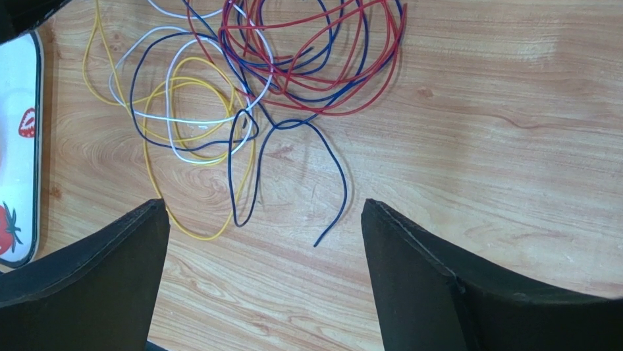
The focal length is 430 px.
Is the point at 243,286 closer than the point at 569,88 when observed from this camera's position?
No

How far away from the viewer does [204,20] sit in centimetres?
33.5

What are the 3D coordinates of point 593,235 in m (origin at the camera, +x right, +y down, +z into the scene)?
(0.163, 0.035, 0.266)

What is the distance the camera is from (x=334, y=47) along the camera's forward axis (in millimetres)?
302

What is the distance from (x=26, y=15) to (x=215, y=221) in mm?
202

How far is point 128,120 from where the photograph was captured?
1.226ft

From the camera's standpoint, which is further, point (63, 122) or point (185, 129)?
point (63, 122)

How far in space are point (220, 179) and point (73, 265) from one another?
0.871 ft

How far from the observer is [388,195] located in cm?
30.3

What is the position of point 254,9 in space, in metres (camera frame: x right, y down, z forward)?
(-0.044, -0.127, 0.318)

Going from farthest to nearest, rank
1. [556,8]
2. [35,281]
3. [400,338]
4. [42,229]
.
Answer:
[42,229]
[556,8]
[400,338]
[35,281]

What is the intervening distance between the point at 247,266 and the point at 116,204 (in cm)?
14.8

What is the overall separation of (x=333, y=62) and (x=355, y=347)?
21.0cm

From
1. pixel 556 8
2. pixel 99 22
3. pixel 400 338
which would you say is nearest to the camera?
pixel 400 338

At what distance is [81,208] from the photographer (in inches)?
16.05

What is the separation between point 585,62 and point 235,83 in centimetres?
23.0

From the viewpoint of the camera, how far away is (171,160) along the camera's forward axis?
0.362 meters

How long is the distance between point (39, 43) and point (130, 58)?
0.104 meters

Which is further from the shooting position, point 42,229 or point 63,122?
point 42,229

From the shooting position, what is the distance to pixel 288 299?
13.36 inches

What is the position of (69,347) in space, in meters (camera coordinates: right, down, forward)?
(-0.044, 0.031, 0.073)

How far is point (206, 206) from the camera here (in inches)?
14.00

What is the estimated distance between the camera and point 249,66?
12.73 inches
